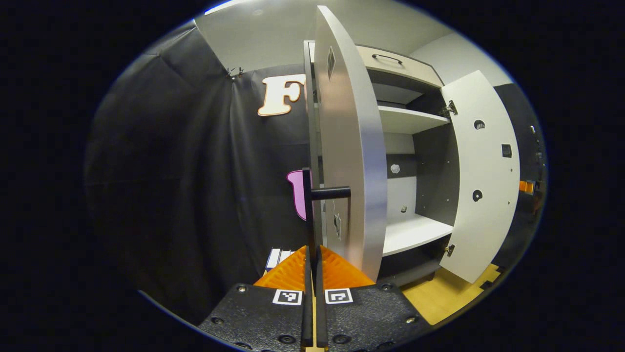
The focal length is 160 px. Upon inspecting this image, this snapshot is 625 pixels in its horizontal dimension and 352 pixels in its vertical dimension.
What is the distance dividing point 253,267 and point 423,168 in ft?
3.635

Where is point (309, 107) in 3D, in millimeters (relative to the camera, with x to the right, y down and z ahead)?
(-8, -170, 303)

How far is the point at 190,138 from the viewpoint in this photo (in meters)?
0.423

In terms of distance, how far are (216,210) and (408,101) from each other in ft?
3.438

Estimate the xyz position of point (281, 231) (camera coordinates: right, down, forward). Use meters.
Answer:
(-0.168, 0.326, 0.774)

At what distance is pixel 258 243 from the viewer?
76.4 cm

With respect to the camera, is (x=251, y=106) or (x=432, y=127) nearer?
(x=432, y=127)

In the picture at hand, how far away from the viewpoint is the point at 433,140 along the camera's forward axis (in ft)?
1.597

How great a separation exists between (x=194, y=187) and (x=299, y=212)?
1.644 feet

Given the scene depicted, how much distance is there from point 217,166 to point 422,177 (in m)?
0.947

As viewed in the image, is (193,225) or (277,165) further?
(277,165)

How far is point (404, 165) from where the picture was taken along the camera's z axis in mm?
641

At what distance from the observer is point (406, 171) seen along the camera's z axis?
643 mm

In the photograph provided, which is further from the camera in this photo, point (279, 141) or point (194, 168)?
point (279, 141)

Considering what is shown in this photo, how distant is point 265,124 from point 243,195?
1.419 feet

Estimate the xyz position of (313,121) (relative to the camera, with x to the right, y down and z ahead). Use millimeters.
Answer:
(0, -131, 303)

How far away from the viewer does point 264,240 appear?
76.8 centimetres

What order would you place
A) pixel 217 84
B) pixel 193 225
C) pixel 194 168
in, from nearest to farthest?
pixel 193 225 → pixel 194 168 → pixel 217 84

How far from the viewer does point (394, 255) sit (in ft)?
1.807

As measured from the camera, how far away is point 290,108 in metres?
0.743

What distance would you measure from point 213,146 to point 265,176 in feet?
1.022

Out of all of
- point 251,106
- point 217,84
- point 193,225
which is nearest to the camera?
point 193,225

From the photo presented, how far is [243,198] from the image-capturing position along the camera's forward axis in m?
0.749
